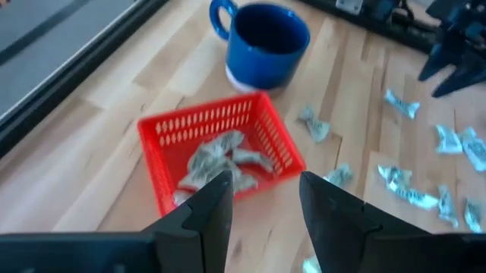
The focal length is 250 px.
In the gripper frame, how far must I translate up or down so I'm aligned with the blue mug at pixel (266, 44)? Reply in plain English.
64mm up.
Lateral shift needed to align the end effector with the red basket at pixel (221, 152)? Reply in plain English.
From here, 40mm left.
How far ahead, along the approach direction, is the blue mug at pixel (266, 44) from the gripper fingers? Reply in plain English.
About 313mm.
In the approach direction, what's the distance between the fingertips and the red basket at pixel (221, 152)? Reply in plain English.
Still 179mm.
